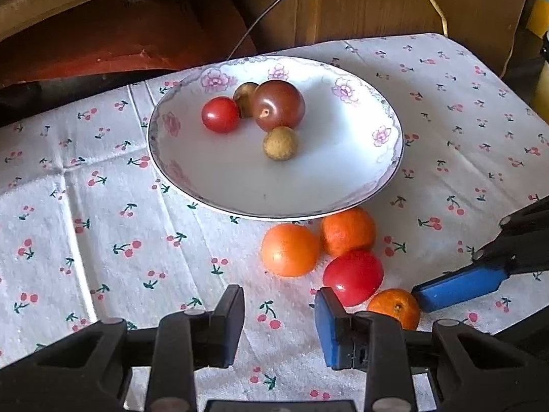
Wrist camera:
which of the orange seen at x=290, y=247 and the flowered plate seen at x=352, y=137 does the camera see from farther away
the flowered plate
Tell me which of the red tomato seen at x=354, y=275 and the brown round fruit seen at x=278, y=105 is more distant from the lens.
the brown round fruit
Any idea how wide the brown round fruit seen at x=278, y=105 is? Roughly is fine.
~4 centimetres
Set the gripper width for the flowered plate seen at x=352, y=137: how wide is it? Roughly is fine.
~18 centimetres
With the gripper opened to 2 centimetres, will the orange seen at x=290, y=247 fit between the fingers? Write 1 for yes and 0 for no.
0
